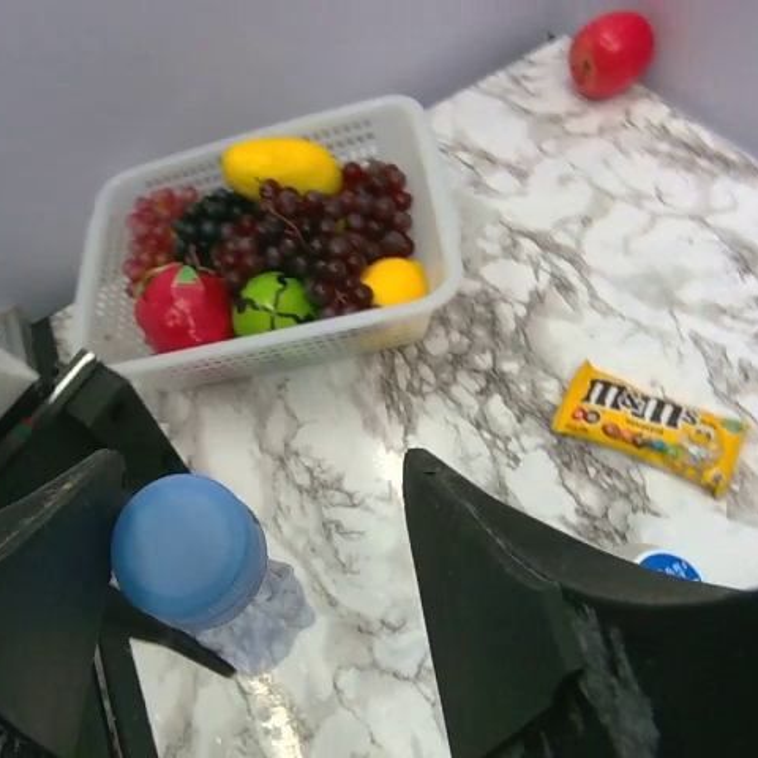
Is the breadth of the blue cap at pixel <187, 540> smaller than 1.5 cm?
=> No.
From where this photo was taken, how far away is the blue cap at pixel <187, 540>?
=> The blue cap at pixel <187, 540> sits about 13.1 cm away.
